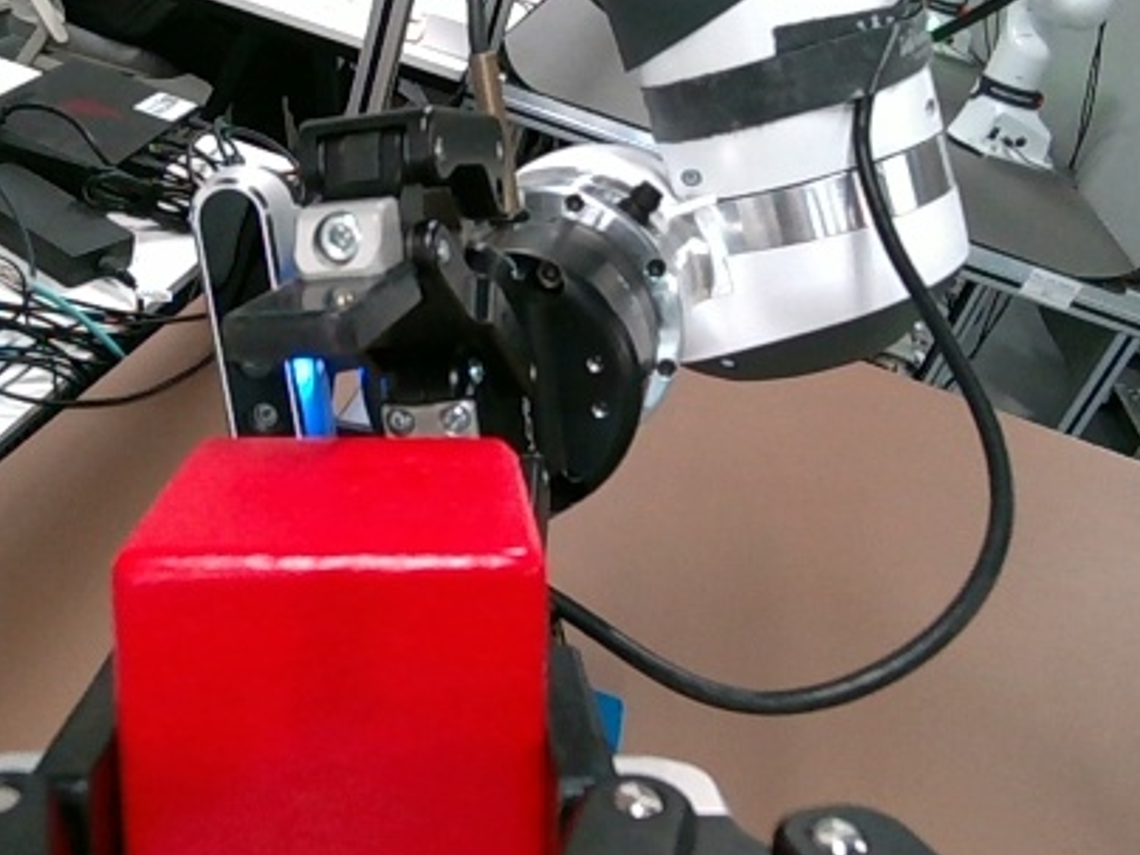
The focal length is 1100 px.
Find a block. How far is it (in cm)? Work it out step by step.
Position in the image: (334, 687)
Edges: (114, 689), (551, 689)
Apparent size = 551 - 114 = 437 px
Actual size ≈ 5.0 cm
Depth = focal length × actual size / apparent size = 1100 × 5.0 / 437 = 12.6 cm
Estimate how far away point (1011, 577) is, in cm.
99.8
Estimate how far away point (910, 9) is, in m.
0.330
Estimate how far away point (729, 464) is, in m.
1.051
